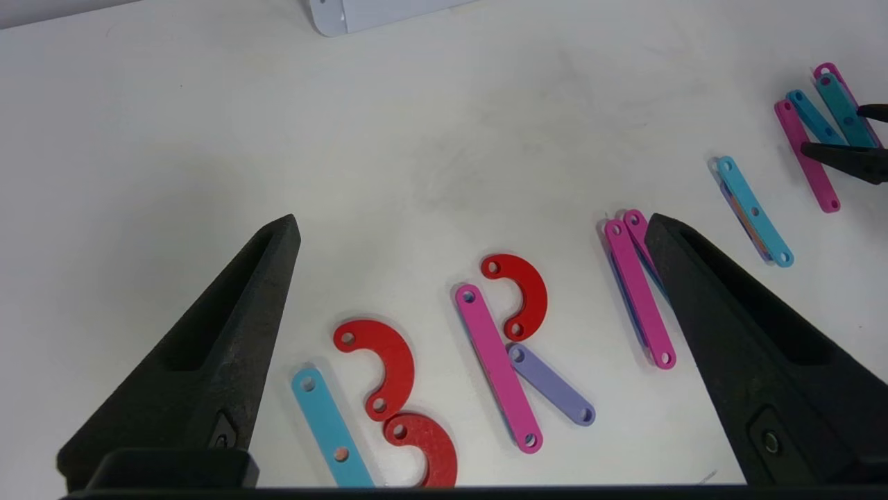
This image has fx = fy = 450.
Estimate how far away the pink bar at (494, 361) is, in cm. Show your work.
True size ≈ 13.1 cm
Opposite edges: (463, 285), (533, 452)
Size in the image = √((533 − 463)² + (452 − 285)²) = 181 px
Depth = focal length × true size / size in the image = 450 × 13.1 / 181 = 32.6 cm
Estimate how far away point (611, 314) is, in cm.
37.2
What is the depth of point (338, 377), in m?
0.308
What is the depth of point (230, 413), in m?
0.082
